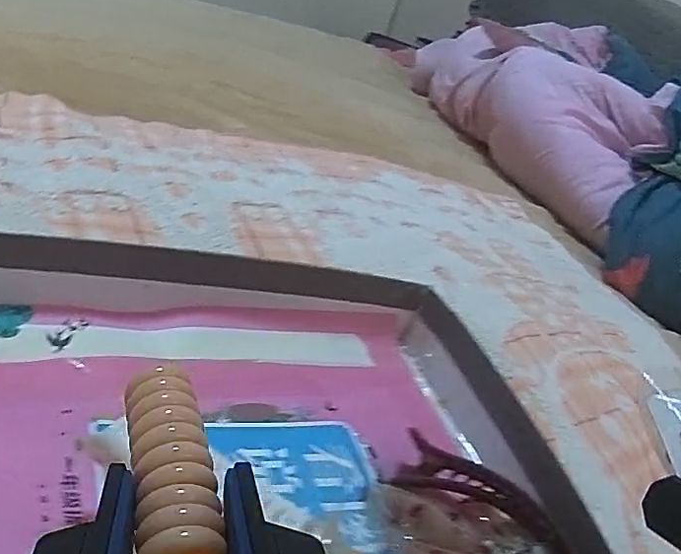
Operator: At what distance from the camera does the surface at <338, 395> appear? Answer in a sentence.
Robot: From the lens, the surface at <338, 395> is about 303 millimetres away.
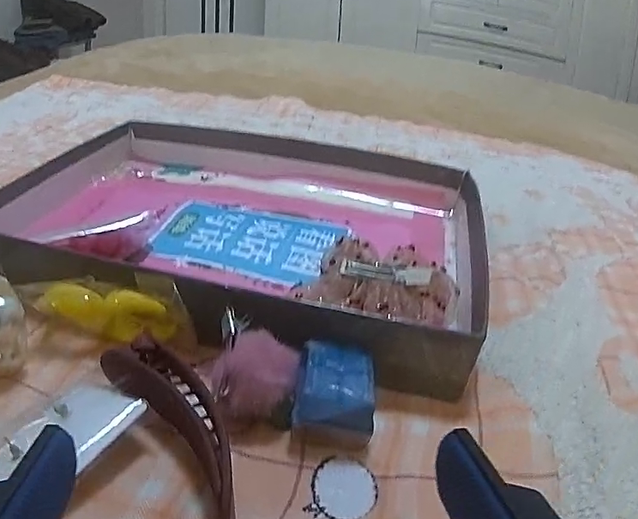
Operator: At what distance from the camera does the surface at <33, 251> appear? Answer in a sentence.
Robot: From the lens, the surface at <33, 251> is about 249 millimetres away.
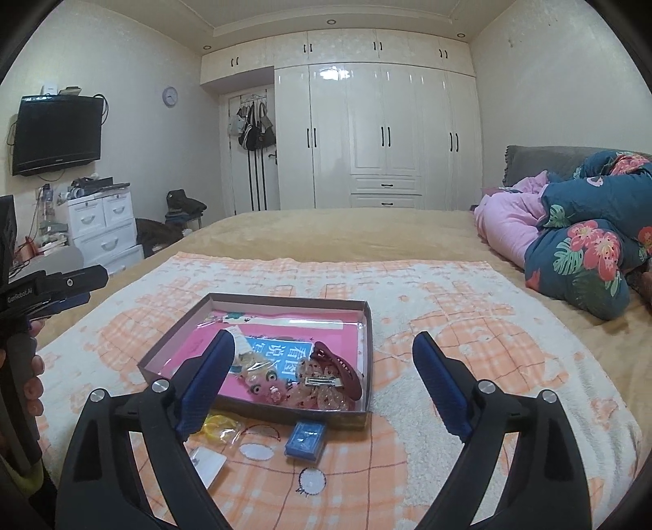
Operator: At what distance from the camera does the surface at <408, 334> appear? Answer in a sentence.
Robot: From the lens, the surface at <408, 334> is about 371 millimetres away.
